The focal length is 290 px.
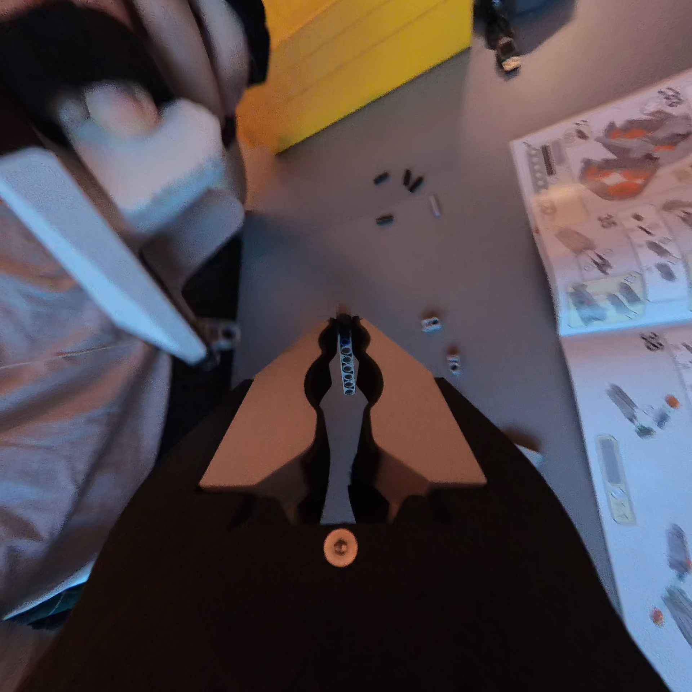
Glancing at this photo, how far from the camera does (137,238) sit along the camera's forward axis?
0.284ft

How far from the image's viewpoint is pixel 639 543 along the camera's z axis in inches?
6.17

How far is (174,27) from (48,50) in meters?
0.049

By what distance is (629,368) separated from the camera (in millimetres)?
174

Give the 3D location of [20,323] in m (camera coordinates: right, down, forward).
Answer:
(-0.258, -0.018, 0.230)

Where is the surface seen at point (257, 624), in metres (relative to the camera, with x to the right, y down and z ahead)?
(-0.013, 0.040, 0.042)

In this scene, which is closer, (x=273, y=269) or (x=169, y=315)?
(x=169, y=315)

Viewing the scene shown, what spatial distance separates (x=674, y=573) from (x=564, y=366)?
115 mm

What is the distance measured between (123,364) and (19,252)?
11.7cm

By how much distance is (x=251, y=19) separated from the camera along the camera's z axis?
0.116 m

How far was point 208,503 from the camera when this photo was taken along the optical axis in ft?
0.199

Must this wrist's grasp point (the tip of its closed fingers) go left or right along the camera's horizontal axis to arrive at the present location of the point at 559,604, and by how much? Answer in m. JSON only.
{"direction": "right", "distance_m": 0.034}

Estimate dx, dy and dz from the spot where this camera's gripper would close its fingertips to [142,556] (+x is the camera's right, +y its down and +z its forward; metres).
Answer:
(-0.035, 0.051, -0.101)

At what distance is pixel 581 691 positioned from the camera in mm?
37

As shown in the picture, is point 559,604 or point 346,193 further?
point 346,193

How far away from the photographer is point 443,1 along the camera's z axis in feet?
0.892

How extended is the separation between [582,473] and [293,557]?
0.202 meters

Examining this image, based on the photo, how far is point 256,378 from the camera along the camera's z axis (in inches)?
3.75

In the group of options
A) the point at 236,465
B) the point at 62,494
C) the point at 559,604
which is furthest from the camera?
the point at 62,494

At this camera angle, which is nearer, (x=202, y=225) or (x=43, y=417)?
(x=202, y=225)

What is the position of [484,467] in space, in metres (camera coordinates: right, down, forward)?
(0.032, 0.028, 0.068)

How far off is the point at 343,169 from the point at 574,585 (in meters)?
0.390

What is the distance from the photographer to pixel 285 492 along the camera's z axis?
6.9 cm

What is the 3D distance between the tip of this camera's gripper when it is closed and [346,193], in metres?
0.242

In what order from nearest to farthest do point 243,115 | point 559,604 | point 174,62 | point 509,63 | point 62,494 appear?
point 559,604 < point 174,62 < point 62,494 < point 509,63 < point 243,115

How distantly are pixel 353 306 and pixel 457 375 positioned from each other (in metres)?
0.118

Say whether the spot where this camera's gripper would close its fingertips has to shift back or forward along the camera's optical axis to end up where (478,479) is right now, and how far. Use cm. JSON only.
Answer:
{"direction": "back", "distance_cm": 8.8}
